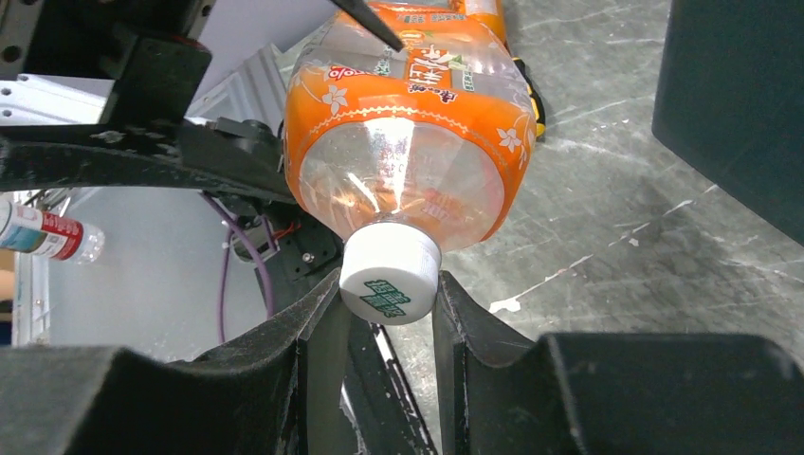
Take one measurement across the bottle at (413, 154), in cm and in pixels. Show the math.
Real size: about 10.1 cm
Edge pixels: (294, 194), (535, 115)
Size in pixels = sqrt((535 - 294)^2 + (194 - 115)^2) = 254 px
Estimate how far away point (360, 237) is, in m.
0.124
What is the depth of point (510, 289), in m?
0.404
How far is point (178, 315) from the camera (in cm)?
54.3
